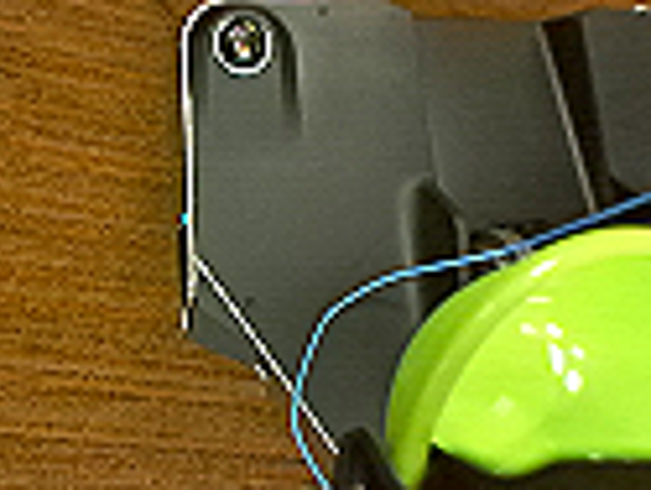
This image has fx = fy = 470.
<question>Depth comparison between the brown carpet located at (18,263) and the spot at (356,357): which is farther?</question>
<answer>That's the brown carpet located at (18,263).</answer>
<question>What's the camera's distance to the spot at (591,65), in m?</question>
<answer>That's 0.531 metres.</answer>
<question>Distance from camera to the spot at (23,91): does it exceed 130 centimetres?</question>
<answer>no</answer>
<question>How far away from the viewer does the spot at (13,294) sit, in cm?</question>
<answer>Estimated at 63.0 centimetres.</answer>
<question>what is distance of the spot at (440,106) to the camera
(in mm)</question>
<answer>I'd estimate 512 millimetres.</answer>
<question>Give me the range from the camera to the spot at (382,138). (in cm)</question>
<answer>I'd say 45.8 centimetres.</answer>
